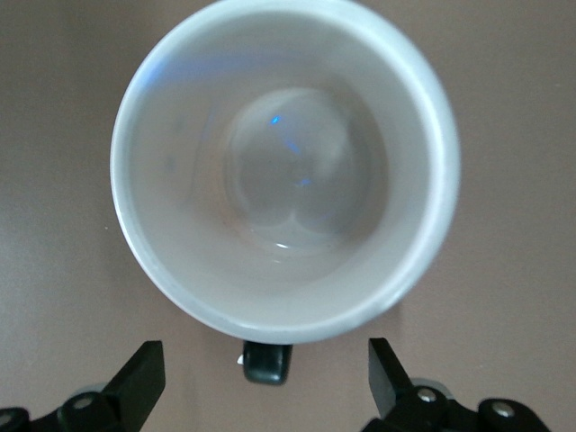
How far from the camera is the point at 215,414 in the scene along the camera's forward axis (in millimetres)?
197

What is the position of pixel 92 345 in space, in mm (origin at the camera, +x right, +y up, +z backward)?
(-114, -73, -198)

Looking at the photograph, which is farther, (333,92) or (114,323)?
(114,323)

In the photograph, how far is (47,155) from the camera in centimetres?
18.6

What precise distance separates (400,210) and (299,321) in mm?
50

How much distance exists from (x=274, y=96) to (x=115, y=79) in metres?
0.084

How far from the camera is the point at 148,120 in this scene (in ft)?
0.344

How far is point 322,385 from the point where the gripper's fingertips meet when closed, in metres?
0.050

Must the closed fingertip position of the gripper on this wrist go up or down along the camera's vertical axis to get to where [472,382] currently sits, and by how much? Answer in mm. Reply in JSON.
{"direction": "down", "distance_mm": 27}

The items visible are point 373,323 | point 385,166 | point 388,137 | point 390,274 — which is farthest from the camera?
point 373,323

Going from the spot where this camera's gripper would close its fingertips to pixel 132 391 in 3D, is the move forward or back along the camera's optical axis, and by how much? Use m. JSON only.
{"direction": "back", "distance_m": 0.045}

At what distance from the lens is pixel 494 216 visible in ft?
0.562

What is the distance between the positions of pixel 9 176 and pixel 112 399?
0.486 ft

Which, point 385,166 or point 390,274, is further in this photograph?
point 385,166

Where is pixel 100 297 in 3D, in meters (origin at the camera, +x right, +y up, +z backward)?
(-0.106, -0.045, -0.194)

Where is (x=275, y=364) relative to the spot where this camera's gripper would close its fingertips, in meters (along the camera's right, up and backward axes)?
(0.006, 0.008, 0.042)

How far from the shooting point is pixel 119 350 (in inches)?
7.76

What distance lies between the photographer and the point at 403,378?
11.5 cm

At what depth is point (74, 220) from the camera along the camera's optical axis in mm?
189

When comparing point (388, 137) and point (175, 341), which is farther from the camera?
point (175, 341)

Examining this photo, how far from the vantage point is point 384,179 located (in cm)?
17.0

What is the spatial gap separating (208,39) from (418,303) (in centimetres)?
15.4

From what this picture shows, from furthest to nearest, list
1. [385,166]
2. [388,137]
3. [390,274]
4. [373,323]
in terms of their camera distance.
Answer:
[373,323] → [385,166] → [388,137] → [390,274]

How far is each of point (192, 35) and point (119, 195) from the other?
0.049 metres

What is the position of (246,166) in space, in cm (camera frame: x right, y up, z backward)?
(-2.2, 2.6, -17.7)

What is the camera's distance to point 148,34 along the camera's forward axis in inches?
6.83

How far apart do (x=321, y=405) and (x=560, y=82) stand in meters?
0.202
